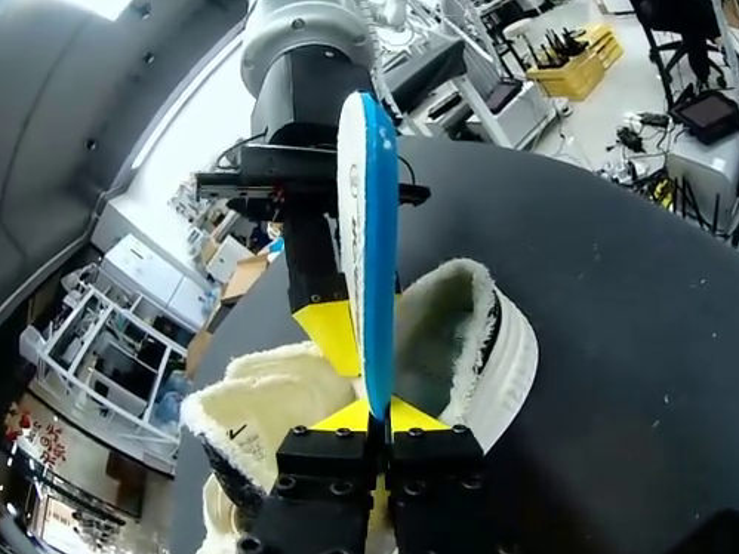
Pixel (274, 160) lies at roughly 0.4 feet from the camera.
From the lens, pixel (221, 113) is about 12.4 feet away.
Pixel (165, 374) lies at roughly 9.2 feet from the camera.
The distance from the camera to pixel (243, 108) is 12.6 feet.
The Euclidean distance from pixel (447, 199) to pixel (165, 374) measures 11.8 feet.
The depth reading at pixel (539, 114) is 4.5 feet.
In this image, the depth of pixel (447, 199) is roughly 0.9 feet.
